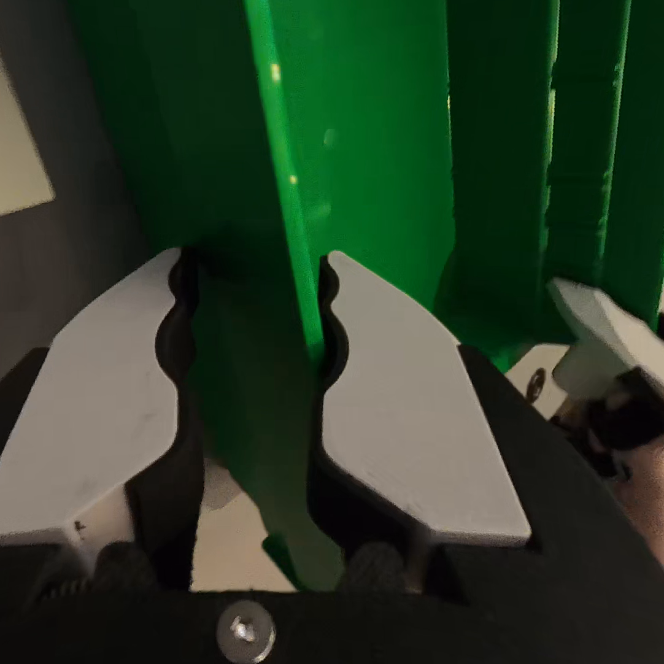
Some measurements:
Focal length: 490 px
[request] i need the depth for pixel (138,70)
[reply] 10.9 cm.
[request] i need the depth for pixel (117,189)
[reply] 15.5 cm.
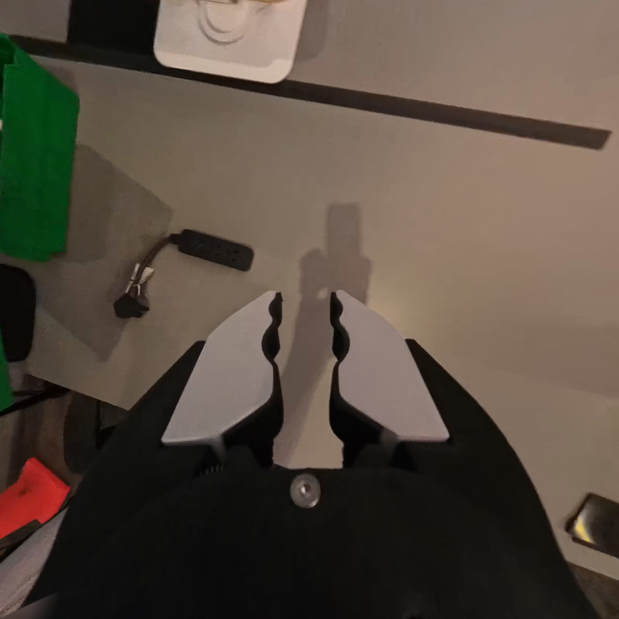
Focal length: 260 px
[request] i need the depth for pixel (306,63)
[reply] 37.8 cm.
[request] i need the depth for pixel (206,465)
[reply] 6.1 cm.
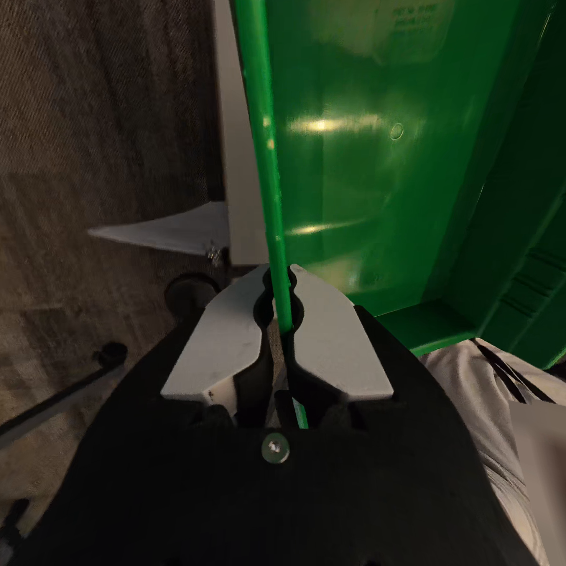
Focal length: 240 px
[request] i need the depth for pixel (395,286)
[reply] 22.8 cm.
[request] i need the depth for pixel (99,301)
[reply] 100.4 cm.
